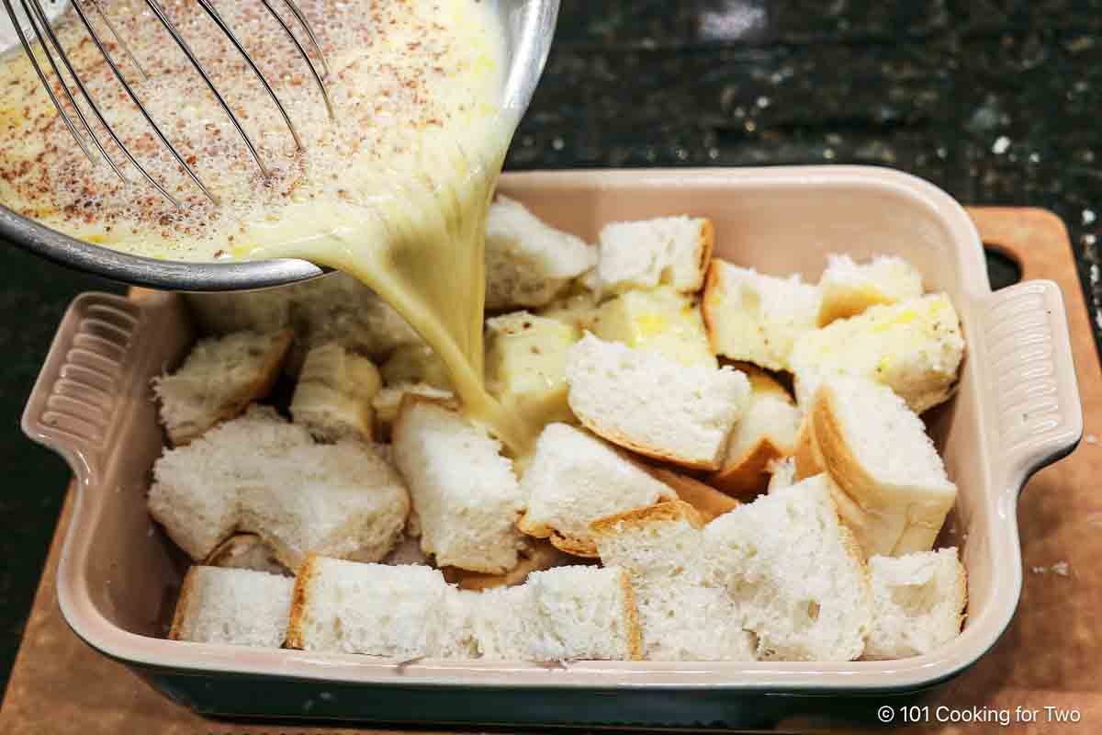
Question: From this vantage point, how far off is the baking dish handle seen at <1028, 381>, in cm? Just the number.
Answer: 47.8

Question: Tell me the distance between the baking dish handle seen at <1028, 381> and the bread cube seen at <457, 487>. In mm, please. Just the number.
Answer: 171

